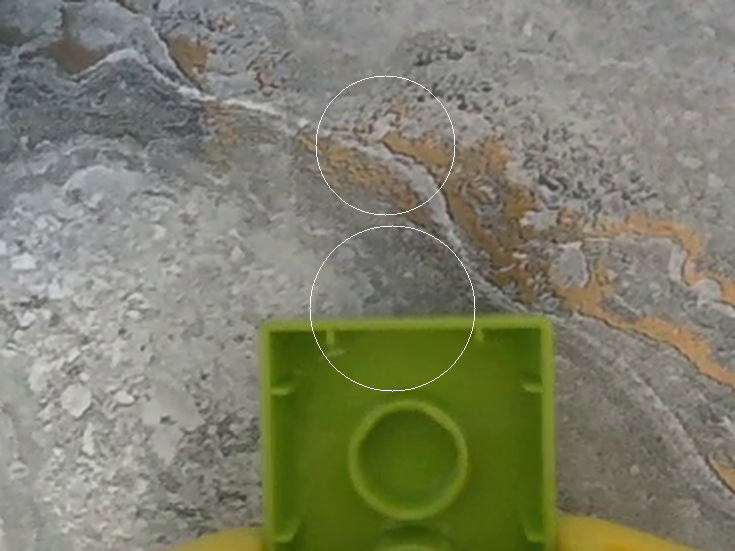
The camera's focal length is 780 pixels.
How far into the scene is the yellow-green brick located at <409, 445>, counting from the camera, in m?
Roughly 0.087 meters.
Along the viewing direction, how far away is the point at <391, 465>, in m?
Roughly 0.087 meters.
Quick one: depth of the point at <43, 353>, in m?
Roughly 0.103 meters.
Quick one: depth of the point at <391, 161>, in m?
Roughly 0.098 meters.
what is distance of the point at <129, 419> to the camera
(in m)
Roughly 0.102 meters.
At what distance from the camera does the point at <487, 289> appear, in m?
Roughly 0.097 meters.
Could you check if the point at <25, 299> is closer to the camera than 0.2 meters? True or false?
True.
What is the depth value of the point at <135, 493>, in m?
Roughly 0.102 meters.
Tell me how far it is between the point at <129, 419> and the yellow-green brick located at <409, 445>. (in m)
Roughly 0.038 meters.
